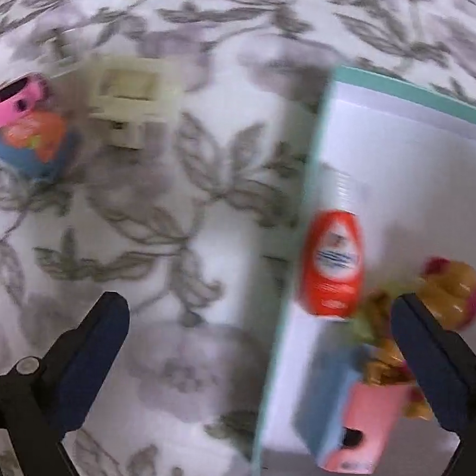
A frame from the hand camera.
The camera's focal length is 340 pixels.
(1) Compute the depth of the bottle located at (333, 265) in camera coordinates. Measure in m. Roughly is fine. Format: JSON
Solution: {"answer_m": 0.15}
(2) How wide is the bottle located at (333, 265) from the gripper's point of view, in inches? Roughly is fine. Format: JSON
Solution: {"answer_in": 1}
